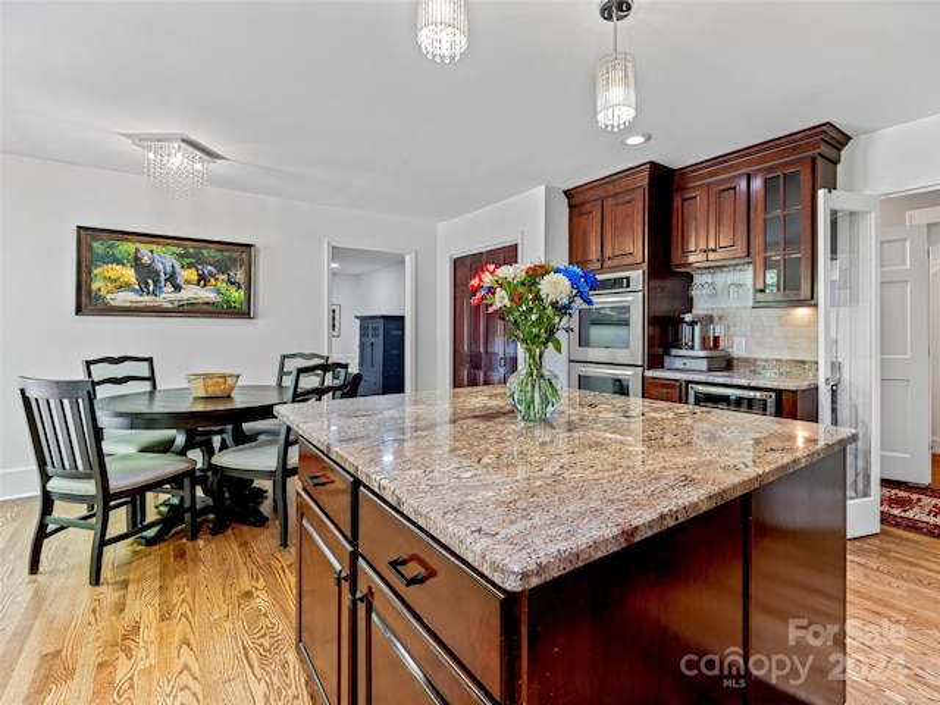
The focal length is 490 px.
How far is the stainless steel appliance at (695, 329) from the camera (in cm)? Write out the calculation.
Edges: (695, 313), (695, 350)
Actual size ≈ 28.8 cm
Size in pixels = 350 - 313 = 37 px
Depth = focal length * actual size / size in pixels = 490 * 28.8 / 37 = 381.4 cm
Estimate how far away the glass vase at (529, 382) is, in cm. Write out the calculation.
Edges: (524, 349), (524, 421)
Actual size ≈ 24.6 cm
Size in pixels = 421 - 349 = 72 px
Depth = focal length * actual size / size in pixels = 490 * 24.6 / 72 = 167.4 cm
